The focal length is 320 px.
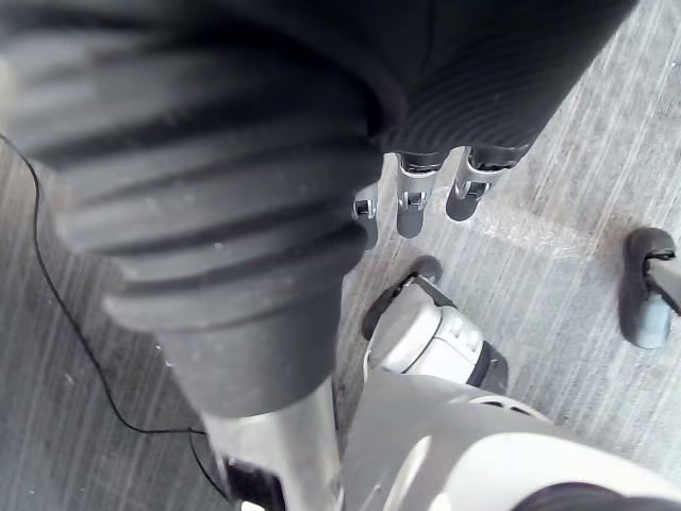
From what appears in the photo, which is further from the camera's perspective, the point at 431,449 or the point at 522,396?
the point at 522,396

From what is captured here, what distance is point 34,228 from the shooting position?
0.700 m

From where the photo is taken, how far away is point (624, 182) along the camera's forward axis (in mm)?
533

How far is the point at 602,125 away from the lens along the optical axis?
0.525 metres

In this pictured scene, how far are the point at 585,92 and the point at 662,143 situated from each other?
6.00 inches

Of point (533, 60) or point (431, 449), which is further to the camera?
point (431, 449)

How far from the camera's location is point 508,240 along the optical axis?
1.860ft

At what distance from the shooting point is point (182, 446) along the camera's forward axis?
716 millimetres

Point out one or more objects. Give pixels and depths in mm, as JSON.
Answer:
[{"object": "grey floor", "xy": [574, 160], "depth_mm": 537}]

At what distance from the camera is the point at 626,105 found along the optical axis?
516 mm

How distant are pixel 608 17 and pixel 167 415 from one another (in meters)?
0.859

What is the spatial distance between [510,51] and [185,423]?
0.828 metres

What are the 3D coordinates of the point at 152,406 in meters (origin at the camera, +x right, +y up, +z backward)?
(-0.400, -0.303, -0.714)

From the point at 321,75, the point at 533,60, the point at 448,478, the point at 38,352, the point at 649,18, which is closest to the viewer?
the point at 321,75

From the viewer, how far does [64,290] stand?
708 millimetres

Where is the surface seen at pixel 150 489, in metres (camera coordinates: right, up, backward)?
(-0.425, -0.511, -0.746)

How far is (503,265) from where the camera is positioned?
57.3 centimetres

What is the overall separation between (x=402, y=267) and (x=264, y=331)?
55.4 cm
